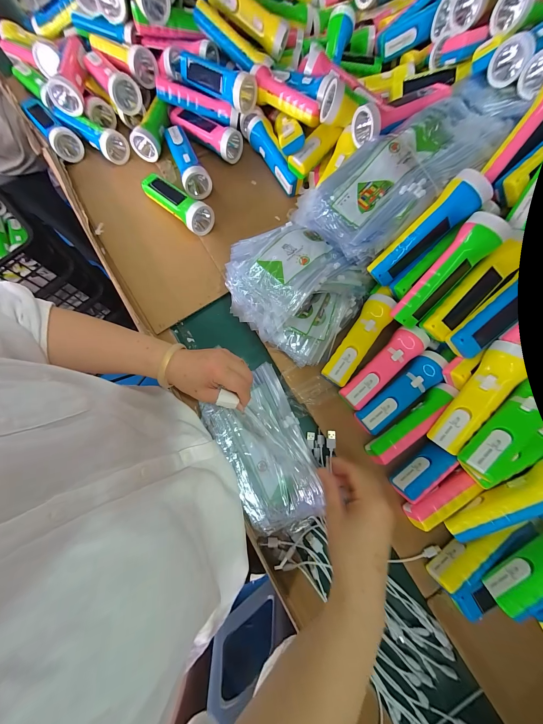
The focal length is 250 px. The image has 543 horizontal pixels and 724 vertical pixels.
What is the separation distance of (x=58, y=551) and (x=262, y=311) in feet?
1.105

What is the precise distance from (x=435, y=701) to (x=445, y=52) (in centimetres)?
101.3

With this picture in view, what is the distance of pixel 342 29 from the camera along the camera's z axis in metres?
0.482

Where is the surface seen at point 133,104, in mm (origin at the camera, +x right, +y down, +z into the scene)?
(-266, -495, 475)

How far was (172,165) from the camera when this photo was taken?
20.63 inches

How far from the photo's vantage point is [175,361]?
0.329m

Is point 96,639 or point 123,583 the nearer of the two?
point 96,639

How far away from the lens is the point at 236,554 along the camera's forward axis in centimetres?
32.4

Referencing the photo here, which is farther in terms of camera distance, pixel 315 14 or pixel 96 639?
pixel 315 14

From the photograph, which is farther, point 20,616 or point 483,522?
point 483,522

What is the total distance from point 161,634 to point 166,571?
0.037 metres

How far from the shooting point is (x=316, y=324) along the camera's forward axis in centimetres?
40.6

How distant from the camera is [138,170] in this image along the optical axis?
528mm

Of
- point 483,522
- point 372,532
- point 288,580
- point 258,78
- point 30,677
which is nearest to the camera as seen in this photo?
point 30,677

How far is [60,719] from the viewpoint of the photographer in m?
0.130

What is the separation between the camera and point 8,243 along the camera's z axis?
0.652 meters

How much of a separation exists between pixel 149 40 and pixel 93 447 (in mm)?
778

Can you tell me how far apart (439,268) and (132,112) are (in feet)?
2.094

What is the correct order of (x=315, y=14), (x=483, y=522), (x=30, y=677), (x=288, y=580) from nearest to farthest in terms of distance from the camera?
(x=30, y=677), (x=483, y=522), (x=288, y=580), (x=315, y=14)

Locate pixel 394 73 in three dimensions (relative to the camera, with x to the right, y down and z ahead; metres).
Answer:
(0.254, -0.596, 0.509)

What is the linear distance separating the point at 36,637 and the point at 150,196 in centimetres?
61.7

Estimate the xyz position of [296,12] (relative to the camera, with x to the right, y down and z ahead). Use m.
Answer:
(0.054, -0.760, 0.536)

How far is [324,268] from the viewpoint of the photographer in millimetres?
377
